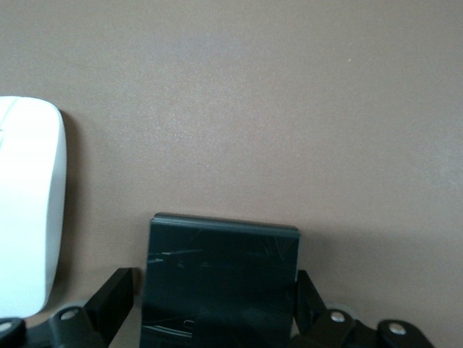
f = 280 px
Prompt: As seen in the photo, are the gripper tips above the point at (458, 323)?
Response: yep

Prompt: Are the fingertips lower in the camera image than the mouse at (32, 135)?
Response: yep

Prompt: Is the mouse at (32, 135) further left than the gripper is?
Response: yep

